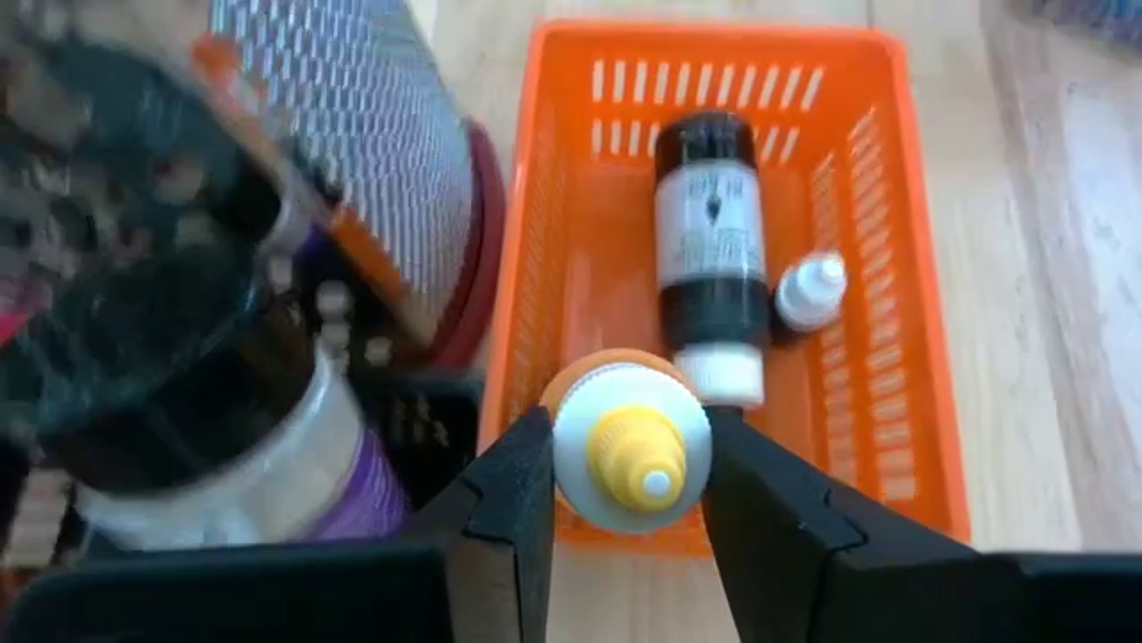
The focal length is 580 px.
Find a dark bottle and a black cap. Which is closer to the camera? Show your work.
Dark bottle: at (707, 193), depth ≈ 18.1 cm
Black cap: at (156, 374), depth ≈ 8.5 cm
Depths: 8.5 < 18.1
Closer: black cap
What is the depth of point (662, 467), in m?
0.084
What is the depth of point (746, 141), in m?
0.189
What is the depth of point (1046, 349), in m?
0.198
